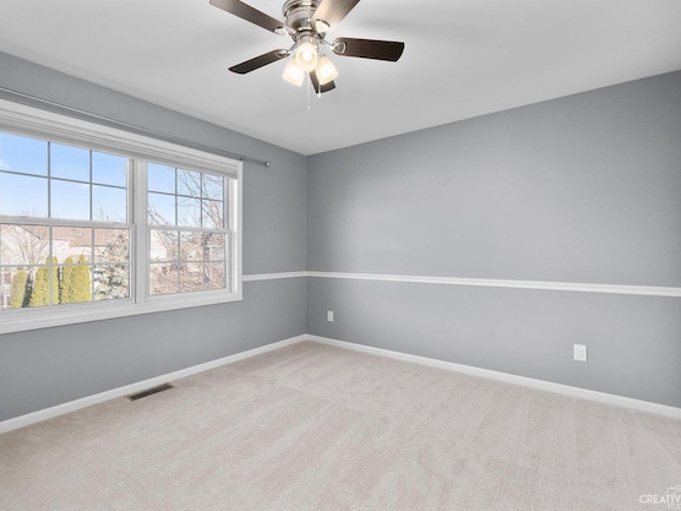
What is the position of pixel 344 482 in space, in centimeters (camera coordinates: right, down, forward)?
(2, 120, 182)

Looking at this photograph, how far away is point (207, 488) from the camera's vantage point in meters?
1.77

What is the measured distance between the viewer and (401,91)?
2811 millimetres

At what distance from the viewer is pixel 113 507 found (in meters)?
1.63

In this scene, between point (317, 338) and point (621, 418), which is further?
point (317, 338)

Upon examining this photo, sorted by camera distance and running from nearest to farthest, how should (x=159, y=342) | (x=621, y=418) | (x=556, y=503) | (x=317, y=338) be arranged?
(x=556, y=503) < (x=621, y=418) < (x=159, y=342) < (x=317, y=338)

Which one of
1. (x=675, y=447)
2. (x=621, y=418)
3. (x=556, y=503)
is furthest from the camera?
(x=621, y=418)

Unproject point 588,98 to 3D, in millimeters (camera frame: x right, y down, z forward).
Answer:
(2025, -1281, 2802)

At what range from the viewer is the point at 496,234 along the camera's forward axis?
3265mm

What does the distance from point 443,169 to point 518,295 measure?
1.44 meters

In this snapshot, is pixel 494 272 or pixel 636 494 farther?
pixel 494 272

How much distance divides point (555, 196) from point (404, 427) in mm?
2279

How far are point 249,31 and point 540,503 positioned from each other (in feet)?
9.84

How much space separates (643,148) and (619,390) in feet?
6.12

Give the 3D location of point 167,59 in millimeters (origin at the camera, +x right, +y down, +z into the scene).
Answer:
(-1200, -1357, 2373)

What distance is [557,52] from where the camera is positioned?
2.25 meters

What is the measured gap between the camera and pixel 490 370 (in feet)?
10.7

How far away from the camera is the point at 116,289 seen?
9.65ft

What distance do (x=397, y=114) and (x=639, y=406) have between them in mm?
3109

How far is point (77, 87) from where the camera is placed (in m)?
2.60

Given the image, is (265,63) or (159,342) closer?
(265,63)

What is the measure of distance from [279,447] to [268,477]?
0.88ft

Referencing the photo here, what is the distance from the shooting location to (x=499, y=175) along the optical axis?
10.6ft
